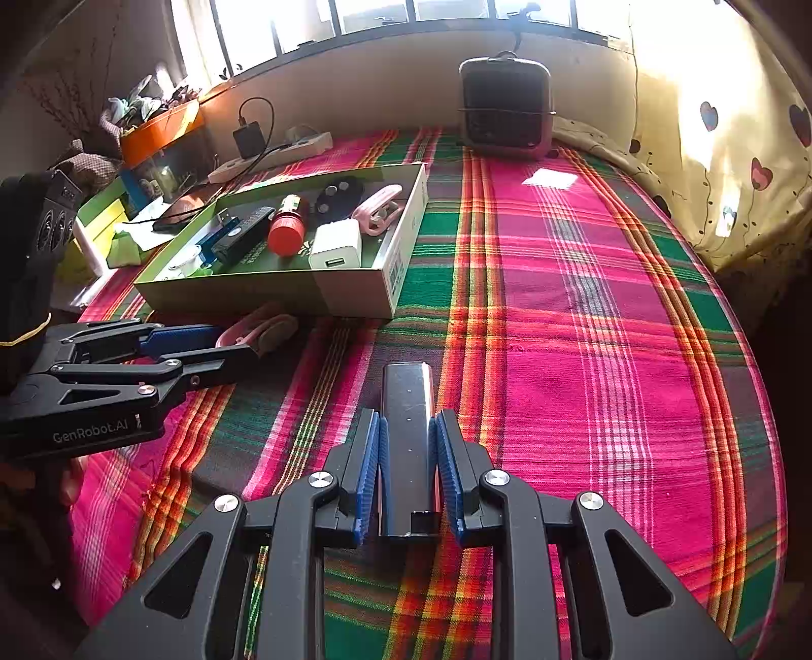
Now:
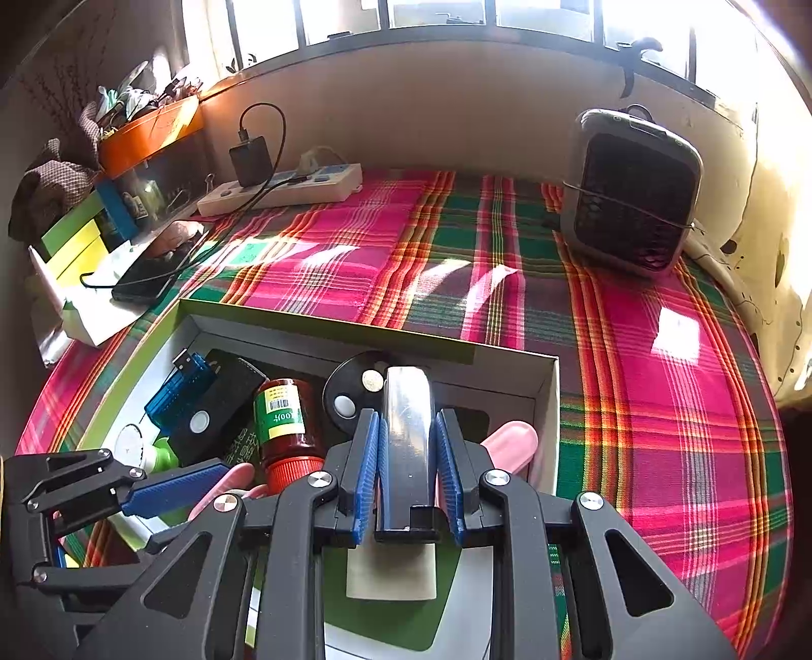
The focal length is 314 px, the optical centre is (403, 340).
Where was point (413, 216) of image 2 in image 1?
[366, 153]
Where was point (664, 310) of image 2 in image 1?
[540, 169]
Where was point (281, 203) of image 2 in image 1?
[274, 164]
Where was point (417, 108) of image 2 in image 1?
[368, 88]
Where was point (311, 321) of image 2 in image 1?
[300, 180]
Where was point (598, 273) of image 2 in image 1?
[489, 158]
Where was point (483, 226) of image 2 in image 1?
[412, 150]
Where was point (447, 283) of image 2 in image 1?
hidden
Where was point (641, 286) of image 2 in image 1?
[526, 162]
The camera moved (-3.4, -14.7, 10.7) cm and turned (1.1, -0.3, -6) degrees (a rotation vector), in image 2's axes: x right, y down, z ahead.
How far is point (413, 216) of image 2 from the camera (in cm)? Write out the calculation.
Same point in image 1: (366, 153)
Lens distortion: too large to triangulate
Estimated depth ≈ 29.5 cm
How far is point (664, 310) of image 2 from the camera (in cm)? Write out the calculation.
Same point in image 1: (540, 169)
Lens distortion: too large to triangulate
Estimated depth ≈ 18.9 cm
